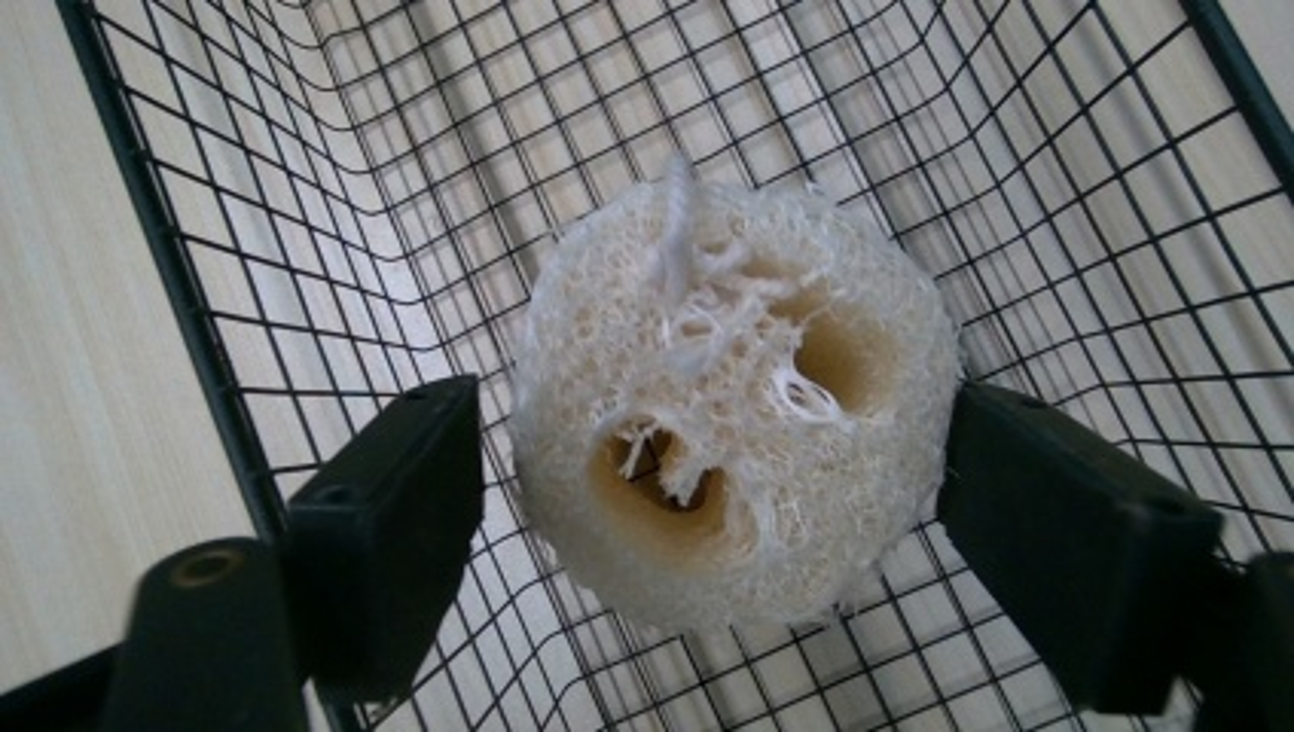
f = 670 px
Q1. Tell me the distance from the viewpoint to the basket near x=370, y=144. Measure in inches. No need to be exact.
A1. The camera is 7 in from the basket near x=370, y=144.

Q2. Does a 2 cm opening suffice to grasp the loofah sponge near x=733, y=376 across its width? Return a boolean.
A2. false

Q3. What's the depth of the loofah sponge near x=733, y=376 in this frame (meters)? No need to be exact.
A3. 0.08 m or so.

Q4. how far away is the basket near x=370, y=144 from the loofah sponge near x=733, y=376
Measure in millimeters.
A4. I'd say 149 mm.

